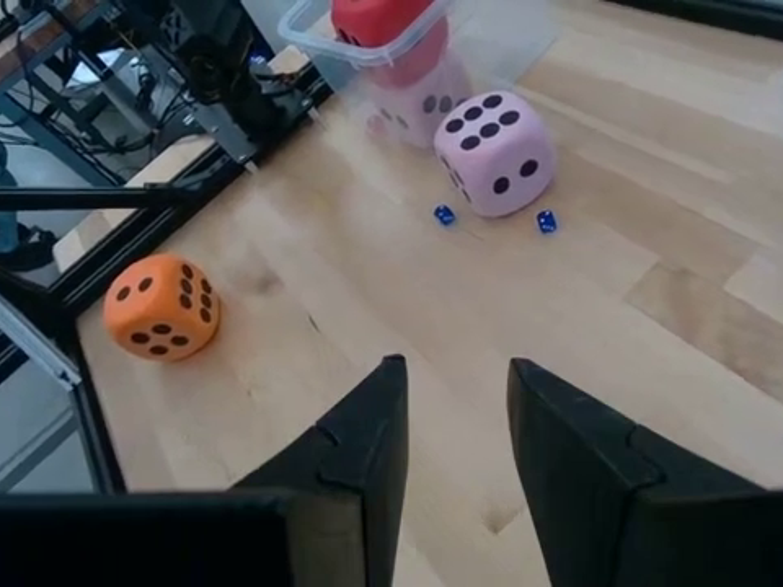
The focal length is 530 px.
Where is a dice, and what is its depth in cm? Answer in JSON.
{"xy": [160, 300], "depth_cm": 49.3}
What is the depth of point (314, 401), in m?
0.461
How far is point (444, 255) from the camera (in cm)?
49.0
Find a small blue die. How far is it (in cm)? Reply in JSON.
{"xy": [442, 212], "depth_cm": 50.2}
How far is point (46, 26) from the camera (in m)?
1.466
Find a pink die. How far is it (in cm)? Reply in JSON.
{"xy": [493, 145], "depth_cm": 42.9}
